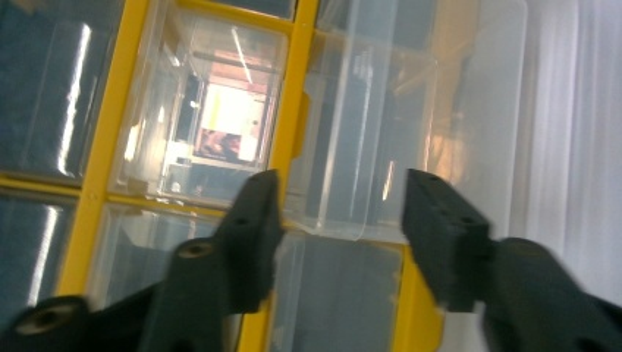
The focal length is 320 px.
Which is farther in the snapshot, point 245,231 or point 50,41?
point 50,41

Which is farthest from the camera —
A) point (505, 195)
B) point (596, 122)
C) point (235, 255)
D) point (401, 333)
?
point (401, 333)

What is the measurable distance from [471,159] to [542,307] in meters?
0.158

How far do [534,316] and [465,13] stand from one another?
8.58 inches

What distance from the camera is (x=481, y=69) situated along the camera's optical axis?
20.0cm

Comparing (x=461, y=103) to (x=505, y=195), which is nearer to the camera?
(x=505, y=195)

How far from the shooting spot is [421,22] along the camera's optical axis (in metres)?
0.216

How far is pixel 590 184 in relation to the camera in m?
0.126

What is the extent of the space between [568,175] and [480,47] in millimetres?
108

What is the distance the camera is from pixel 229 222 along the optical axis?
0.251 ft

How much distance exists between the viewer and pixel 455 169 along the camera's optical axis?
8.16 inches

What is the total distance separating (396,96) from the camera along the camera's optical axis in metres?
0.211

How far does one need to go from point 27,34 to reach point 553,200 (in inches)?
13.81

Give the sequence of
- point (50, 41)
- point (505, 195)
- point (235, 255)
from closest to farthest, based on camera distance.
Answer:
point (235, 255) → point (505, 195) → point (50, 41)

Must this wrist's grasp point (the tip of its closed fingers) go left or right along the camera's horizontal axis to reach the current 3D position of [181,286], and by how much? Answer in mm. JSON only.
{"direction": "left", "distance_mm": 33}

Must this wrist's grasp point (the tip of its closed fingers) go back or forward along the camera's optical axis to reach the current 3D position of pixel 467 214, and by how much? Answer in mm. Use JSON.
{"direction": "back", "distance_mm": 37}

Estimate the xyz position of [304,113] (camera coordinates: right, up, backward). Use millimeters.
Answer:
(-4, 38, -196)

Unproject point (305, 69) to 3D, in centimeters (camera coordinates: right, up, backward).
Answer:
(-0.3, 6.5, -19.4)

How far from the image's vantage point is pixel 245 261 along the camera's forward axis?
73mm

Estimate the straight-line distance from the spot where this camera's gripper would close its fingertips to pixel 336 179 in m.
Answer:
0.086

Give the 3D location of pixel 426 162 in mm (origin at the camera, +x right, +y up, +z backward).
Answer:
(74, 9, -206)

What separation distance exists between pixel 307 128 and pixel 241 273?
5.26 inches

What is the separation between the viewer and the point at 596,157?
0.411 feet

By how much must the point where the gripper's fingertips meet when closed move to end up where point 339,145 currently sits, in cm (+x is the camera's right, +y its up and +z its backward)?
(0.8, 2.6, -8.7)

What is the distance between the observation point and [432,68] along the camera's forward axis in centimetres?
21.3

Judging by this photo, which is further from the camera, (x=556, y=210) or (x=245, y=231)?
(x=556, y=210)
